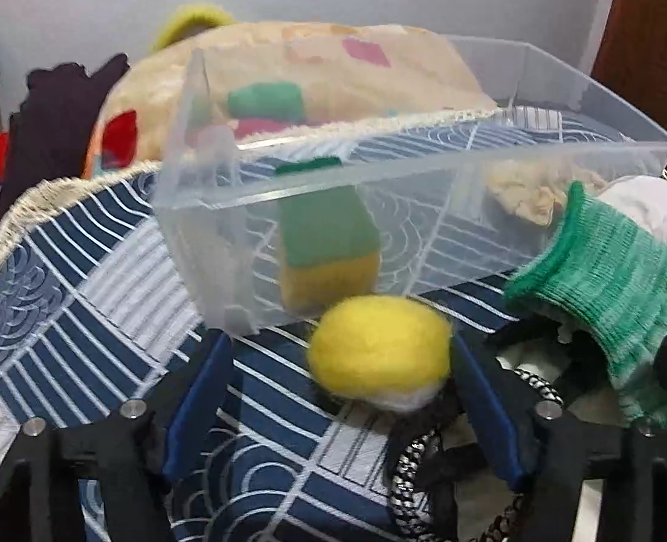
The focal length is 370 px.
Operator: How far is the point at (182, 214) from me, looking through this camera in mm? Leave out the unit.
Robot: 91
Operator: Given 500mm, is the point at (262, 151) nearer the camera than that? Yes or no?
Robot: yes
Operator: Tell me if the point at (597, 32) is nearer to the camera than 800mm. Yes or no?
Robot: no
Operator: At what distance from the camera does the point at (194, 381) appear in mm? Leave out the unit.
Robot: 87
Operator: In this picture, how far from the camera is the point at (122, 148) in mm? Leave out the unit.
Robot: 442
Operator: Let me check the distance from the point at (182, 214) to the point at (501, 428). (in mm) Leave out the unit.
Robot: 93
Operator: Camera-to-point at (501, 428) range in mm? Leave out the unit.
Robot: 72
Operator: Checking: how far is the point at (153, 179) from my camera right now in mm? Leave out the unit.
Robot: 223
